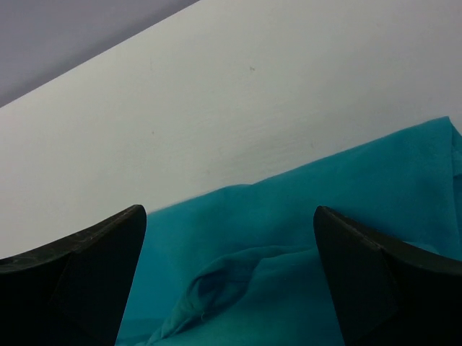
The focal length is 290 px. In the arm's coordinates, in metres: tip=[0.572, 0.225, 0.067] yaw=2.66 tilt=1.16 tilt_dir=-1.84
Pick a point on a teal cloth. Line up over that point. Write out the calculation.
Teal cloth: at (238, 277)
Spot straight below the gripper: (254, 215)
Error right in the picture ≈ -0.007 m
Error up in the picture ≈ -0.039 m
Picture right, in the arm's axes = (cos(yaw), sin(yaw)) = (cos(2.66), sin(2.66)) = (-0.886, 0.463)
Picture up, in the arm's axes = (-sin(yaw), cos(yaw)) = (-0.463, -0.886)
Move = error right × picture right + error up × picture up = -0.007 × (-0.886, 0.463) + (-0.039) × (-0.463, -0.886) = (0.024, 0.031) m
Target = tip + move = (0.572, 0.225) + (0.024, 0.031) = (0.596, 0.256) m
Length of the move = √(0.024² + 0.031²) = 0.039 m
Lined up before the move (within 0.02 m)? 0.039 ≥ 0.02, so no
